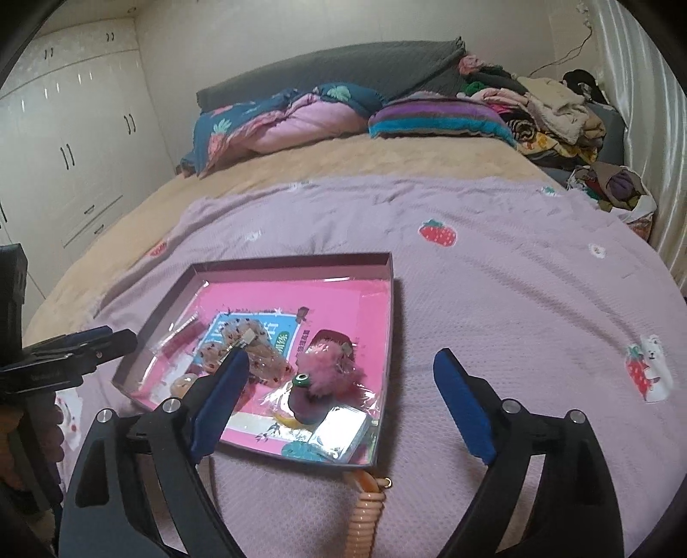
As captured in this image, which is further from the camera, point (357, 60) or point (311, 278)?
point (357, 60)

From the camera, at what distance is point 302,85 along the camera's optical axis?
1540 mm

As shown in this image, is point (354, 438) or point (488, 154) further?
point (488, 154)

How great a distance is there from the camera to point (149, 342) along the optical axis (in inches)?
10.88

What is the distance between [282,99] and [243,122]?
0.784 ft

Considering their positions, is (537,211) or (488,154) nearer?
(537,211)

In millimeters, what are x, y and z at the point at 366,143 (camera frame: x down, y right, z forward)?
(-547, 98, 935)

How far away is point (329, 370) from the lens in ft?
0.559

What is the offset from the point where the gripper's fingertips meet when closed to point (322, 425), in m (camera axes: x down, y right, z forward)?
(0.069, -0.015, 0.045)

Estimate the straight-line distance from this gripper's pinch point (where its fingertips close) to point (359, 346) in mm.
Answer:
125

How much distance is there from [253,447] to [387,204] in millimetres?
430

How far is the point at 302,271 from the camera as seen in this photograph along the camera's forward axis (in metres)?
0.337

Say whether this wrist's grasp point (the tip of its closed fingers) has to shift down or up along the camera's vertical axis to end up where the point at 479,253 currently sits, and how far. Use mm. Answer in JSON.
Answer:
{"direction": "up", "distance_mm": 74}

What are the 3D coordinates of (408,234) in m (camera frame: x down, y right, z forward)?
(-0.071, 0.100, 0.378)

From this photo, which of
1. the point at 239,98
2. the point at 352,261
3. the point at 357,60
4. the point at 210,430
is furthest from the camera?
the point at 239,98

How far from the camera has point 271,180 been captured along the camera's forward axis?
758 mm

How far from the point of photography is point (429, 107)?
34.18 inches

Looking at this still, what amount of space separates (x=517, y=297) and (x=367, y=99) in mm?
1161

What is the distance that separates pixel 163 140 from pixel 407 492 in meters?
3.219

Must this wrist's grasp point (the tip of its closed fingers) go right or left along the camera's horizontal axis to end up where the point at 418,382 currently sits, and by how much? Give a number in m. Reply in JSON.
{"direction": "right", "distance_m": 0.065}

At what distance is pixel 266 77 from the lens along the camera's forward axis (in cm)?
153.2

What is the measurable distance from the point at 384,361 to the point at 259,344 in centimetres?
11.8

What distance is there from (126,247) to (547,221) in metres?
1.121

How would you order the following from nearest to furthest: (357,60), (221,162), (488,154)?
(488,154)
(221,162)
(357,60)

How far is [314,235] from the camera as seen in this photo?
41.6 centimetres

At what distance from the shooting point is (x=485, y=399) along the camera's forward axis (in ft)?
0.245

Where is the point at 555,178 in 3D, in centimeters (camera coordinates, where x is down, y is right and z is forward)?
(-58.9, 122.5, 104.2)
